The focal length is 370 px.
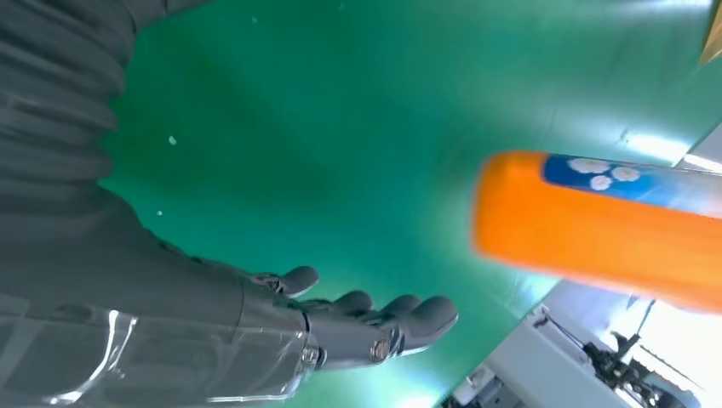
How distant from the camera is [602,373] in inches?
44.98

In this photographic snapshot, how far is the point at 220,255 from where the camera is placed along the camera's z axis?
0.744ft

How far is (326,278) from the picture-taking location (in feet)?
0.957

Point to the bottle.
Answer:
(596, 229)

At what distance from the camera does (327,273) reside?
0.289 meters
